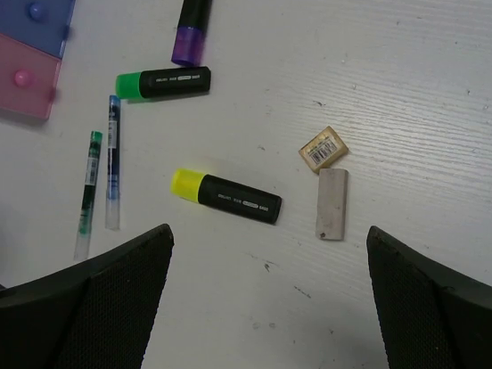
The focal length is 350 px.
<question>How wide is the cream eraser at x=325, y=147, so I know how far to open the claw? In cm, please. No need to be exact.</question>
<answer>3 cm</answer>
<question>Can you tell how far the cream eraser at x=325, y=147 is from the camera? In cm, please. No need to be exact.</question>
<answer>27 cm</answer>
